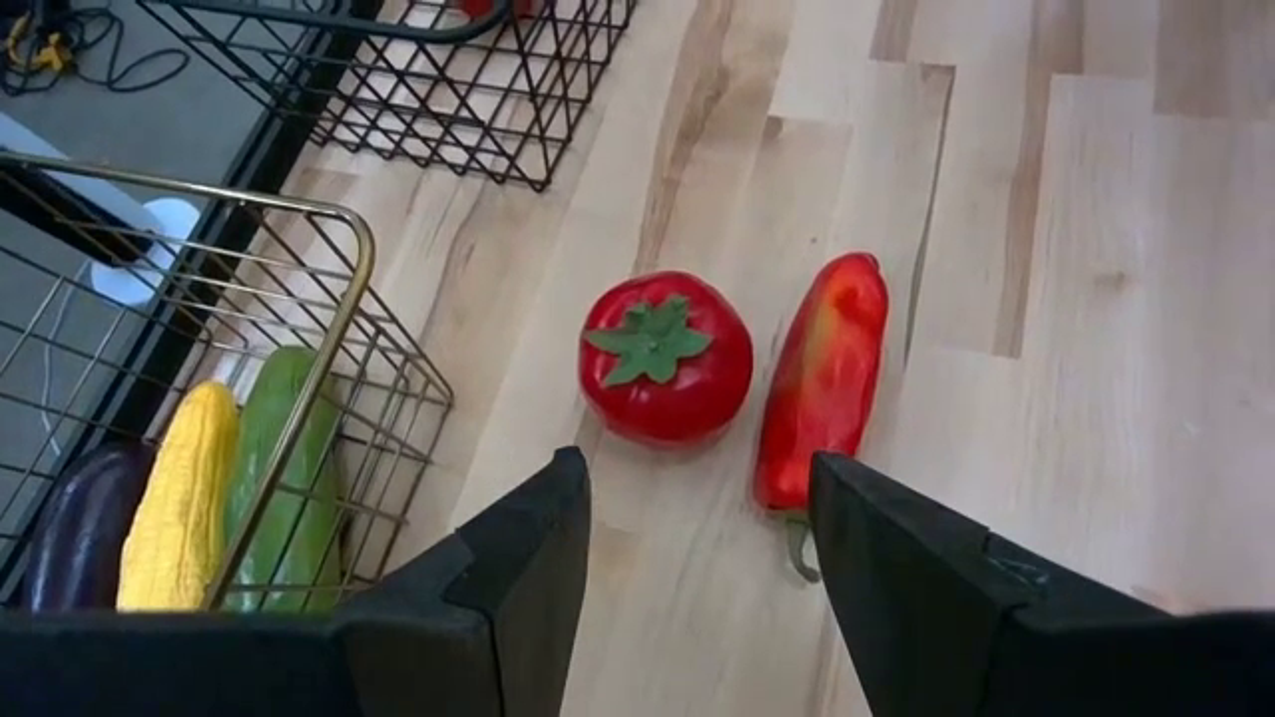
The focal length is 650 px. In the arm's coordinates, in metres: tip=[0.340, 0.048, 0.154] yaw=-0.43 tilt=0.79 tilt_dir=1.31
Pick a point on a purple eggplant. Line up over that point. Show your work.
Purple eggplant: pixel (78, 528)
Going straight down, the gripper lands at: (742, 581)
Gap right in the image ≈ -0.278 m
Gap up in the image ≈ 0.022 m
Image right, in the arm's axes = (cos(yaw), sin(yaw)) = (cos(-0.43), sin(-0.43)) = (0.909, -0.417)
Image up, in the arm's axes = (-sin(yaw), cos(yaw)) = (0.417, 0.909)
Move = gap right × image right + gap up × image up = -0.278 × (0.909, -0.417) + 0.022 × (0.417, 0.909) = (-0.244, 0.136) m
Target = tip + move = (0.340, 0.048) + (-0.244, 0.136) = (0.096, 0.184) m
Distance to move = √((-0.244)² + 0.136²) = 0.279 m
Lined up before the move (within 0.02 m)? 0.279 ≥ 0.02, so no
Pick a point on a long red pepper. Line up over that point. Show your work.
Long red pepper: pixel (825, 373)
Going straight down, the gripper lands at: (742, 581)
Gap right in the image ≈ 0.037 m
Gap up in the image ≈ 0.071 m
Image right, in the arm's axes = (cos(yaw), sin(yaw)) = (cos(-0.43), sin(-0.43)) = (0.909, -0.417)
Image up, in the arm's axes = (-sin(yaw), cos(yaw)) = (0.417, 0.909)
Move = gap right × image right + gap up × image up = 0.037 × (0.909, -0.417) + 0.071 × (0.417, 0.909) = (0.063, 0.049) m
Target = tip + move = (0.340, 0.048) + (0.063, 0.049) = (0.403, 0.097) m
Distance to move = √(0.063² + 0.049²) = 0.080 m
Lined up before the move (within 0.02 m)? 0.080 ≥ 0.02, so no
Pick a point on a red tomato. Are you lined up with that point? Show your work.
Red tomato: pixel (666, 359)
Going straight down, the gripper lands at: (742, 581)
Gap right in the image ≈ -0.020 m
Gap up in the image ≈ 0.067 m
Image right, in the arm's axes = (cos(yaw), sin(yaw)) = (cos(-0.43), sin(-0.43)) = (0.909, -0.417)
Image up, in the arm's axes = (-sin(yaw), cos(yaw)) = (0.417, 0.909)
Move = gap right × image right + gap up × image up = -0.020 × (0.909, -0.417) + 0.067 × (0.417, 0.909) = (0.010, 0.069) m
Target = tip + move = (0.340, 0.048) + (0.010, 0.069) = (0.350, 0.117) m
Distance to move = √(0.010² + 0.069²) = 0.070 m
Lined up (within 0.02 m)? 0.070 ≥ 0.02, so no
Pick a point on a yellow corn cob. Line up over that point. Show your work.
Yellow corn cob: pixel (182, 498)
Going straight down, the gripper lands at: (742, 581)
Gap right in the image ≈ -0.232 m
Gap up in the image ≈ 0.033 m
Image right, in the arm's axes = (cos(yaw), sin(yaw)) = (cos(-0.43), sin(-0.43)) = (0.909, -0.417)
Image up, in the arm's axes = (-sin(yaw), cos(yaw)) = (0.417, 0.909)
Move = gap right × image right + gap up × image up = -0.232 × (0.909, -0.417) + 0.033 × (0.417, 0.909) = (-0.197, 0.127) m
Target = tip + move = (0.340, 0.048) + (-0.197, 0.127) = (0.143, 0.175) m
Distance to move = √((-0.197)² + 0.127²) = 0.234 m
Lined up before the move (within 0.02 m)? 0.234 ≥ 0.02, so no
